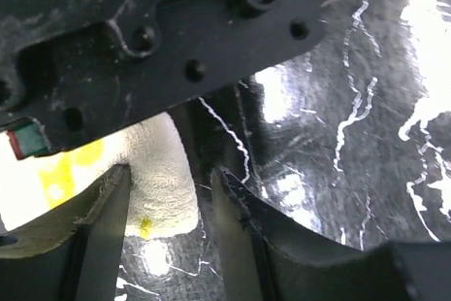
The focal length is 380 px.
the towel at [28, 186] lateral side vs the fingertips - left
